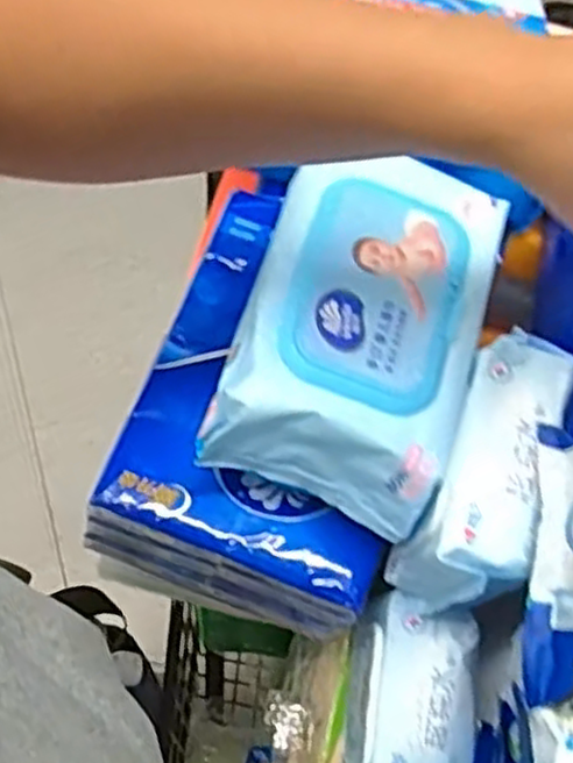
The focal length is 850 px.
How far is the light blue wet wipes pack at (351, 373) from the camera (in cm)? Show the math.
Endpoints: (424, 162), (304, 493)
True size ≈ 16.9 cm
Size in the image = √((424 − 304)² + (493 − 162)²) = 352 px
Distance = focal length × true size / size in the image = 850 × 16.9 / 352 = 40.8 cm
